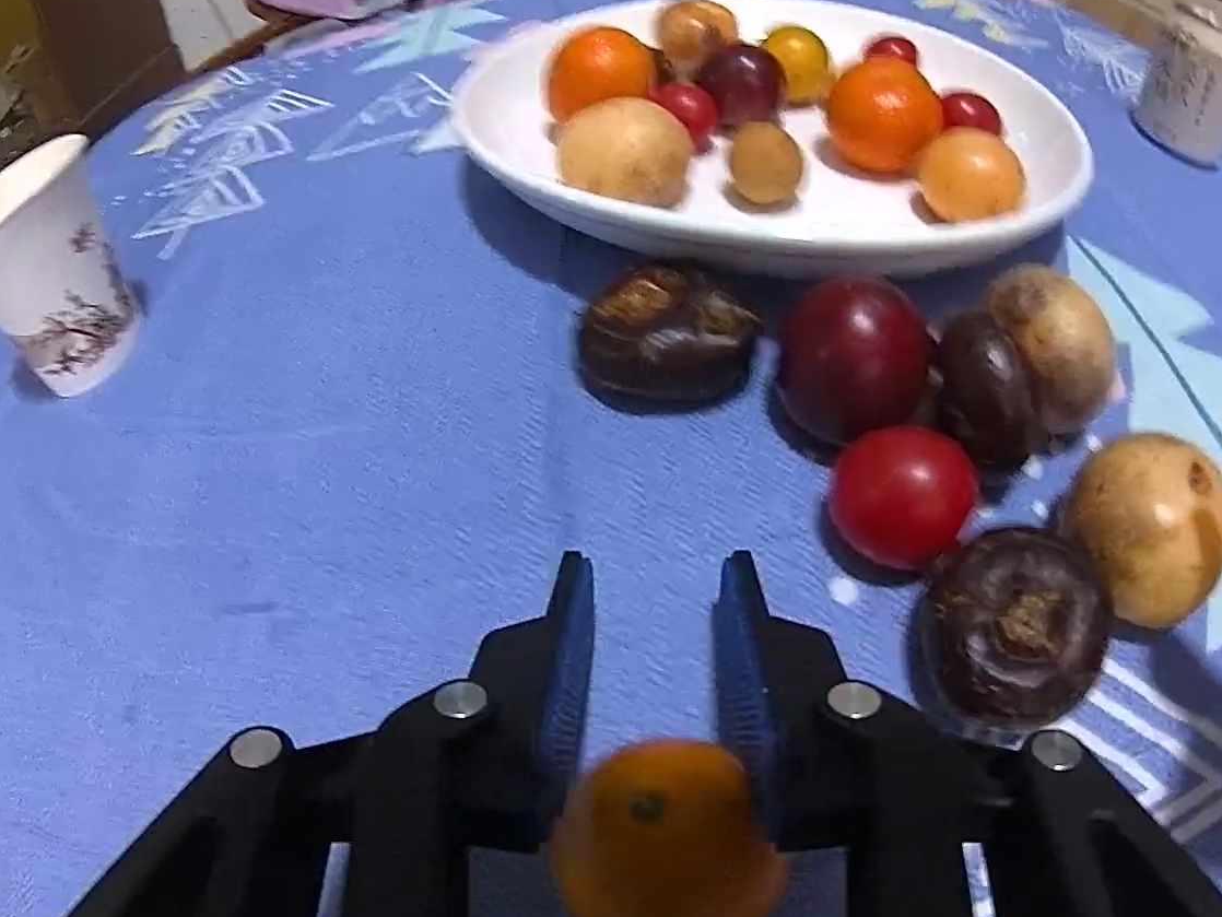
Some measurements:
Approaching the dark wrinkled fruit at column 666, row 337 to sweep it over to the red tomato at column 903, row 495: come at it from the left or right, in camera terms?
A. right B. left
B.
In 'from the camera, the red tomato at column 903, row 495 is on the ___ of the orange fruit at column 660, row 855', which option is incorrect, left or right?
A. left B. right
A.
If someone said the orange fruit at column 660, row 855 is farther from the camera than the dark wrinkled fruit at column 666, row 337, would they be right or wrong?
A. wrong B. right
A.
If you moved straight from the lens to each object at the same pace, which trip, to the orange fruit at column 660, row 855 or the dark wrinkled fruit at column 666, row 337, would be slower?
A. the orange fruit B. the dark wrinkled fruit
B.
